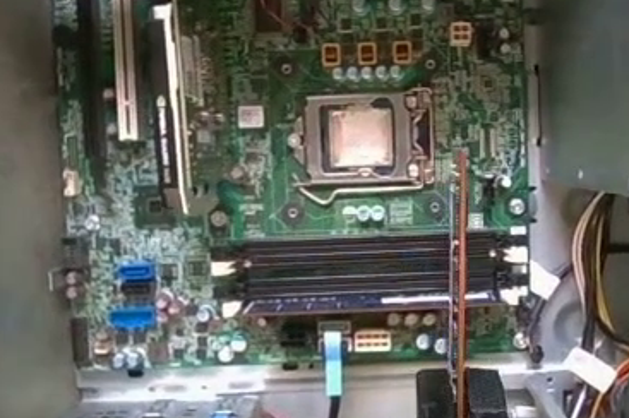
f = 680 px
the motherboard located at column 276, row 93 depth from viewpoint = 355 millimetres
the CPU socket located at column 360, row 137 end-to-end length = 71 millimetres
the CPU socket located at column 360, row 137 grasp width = 46 millimetres
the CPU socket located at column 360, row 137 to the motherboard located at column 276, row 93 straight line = 50 millimetres
